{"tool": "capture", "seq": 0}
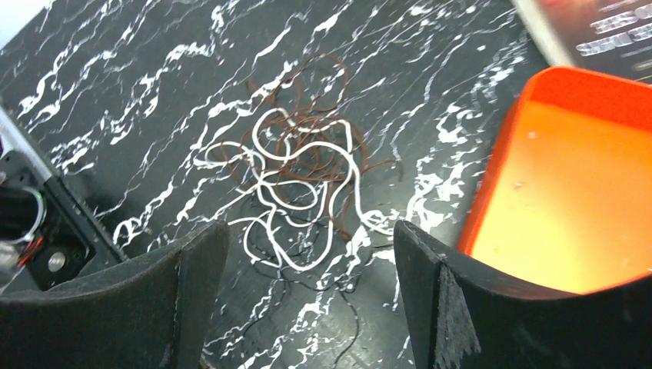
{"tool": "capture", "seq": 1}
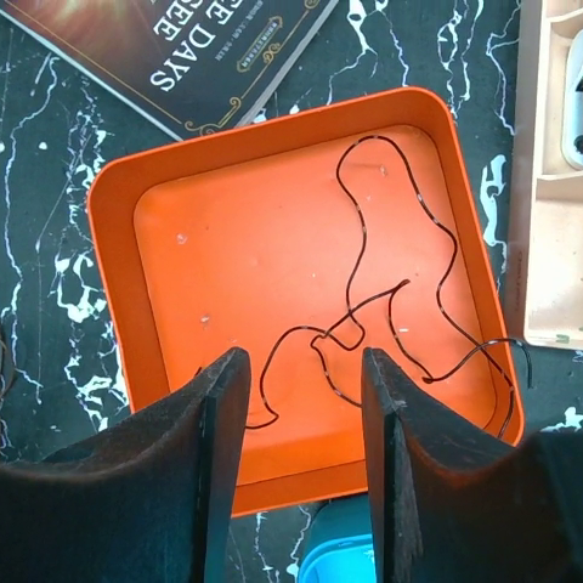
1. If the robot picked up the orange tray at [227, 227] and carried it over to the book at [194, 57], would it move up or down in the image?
up
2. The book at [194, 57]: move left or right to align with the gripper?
right
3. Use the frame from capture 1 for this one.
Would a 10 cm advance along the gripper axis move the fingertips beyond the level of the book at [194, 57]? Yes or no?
no
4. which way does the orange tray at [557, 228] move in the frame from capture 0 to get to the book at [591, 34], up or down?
up
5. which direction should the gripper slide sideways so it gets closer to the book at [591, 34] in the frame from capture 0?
right
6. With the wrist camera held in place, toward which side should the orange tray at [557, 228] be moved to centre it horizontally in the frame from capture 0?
left
